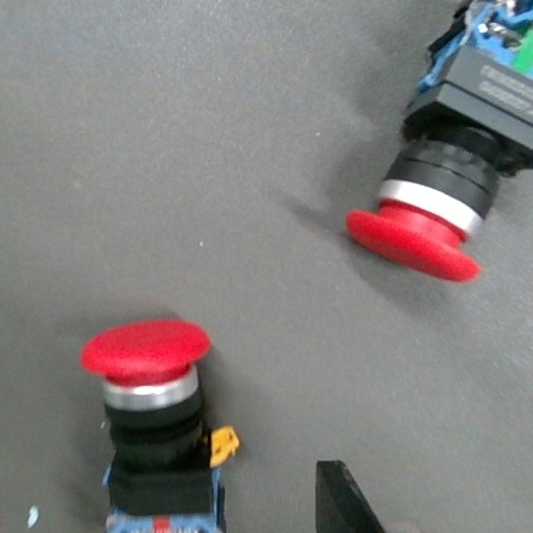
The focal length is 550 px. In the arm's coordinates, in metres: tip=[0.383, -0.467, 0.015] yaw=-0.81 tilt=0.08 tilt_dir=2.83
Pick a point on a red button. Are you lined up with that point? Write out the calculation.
Red button: at (153, 441)
Where the gripper would land: (158, 498)
Offset right in the picture ≈ -0.001 m
Offset up in the picture ≈ 0.019 m
Picture right, in the arm's axes = (cos(yaw), sin(yaw)) = (cos(-0.81), sin(-0.81)) = (0.689, -0.724)
Picture up, in the arm's axes = (-sin(yaw), cos(yaw)) = (0.724, 0.689)
Move = offset right × picture right + offset up × picture up = -0.001 × (0.689, -0.724) + 0.019 × (0.724, 0.689) = (0.013, 0.014) m
Target = tip + move = (0.383, -0.467) + (0.013, 0.014) = (0.396, -0.453) m
Distance to move = √(0.013² + 0.014²) = 0.019 m
Lined up (within 0.02 m)? 0.019 < 0.02, so yes
